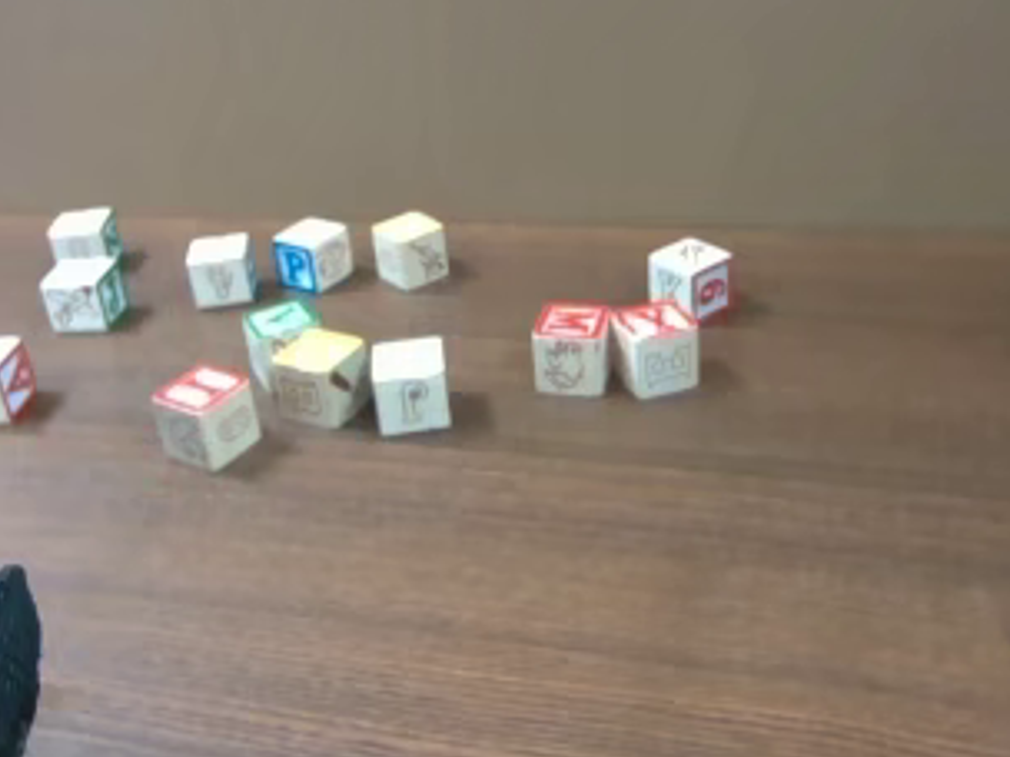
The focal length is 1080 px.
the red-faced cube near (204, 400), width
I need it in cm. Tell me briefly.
My estimate is 3.9 cm.
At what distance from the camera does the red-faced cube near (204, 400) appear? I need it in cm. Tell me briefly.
That's 44.1 cm.
